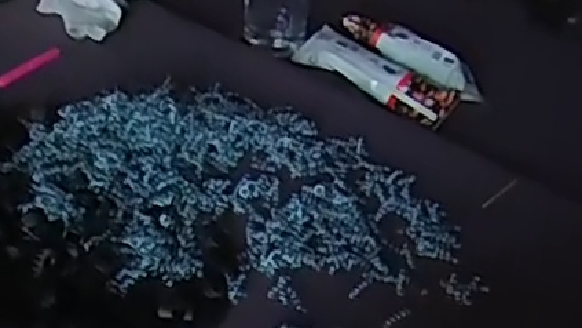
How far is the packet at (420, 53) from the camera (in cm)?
72.8
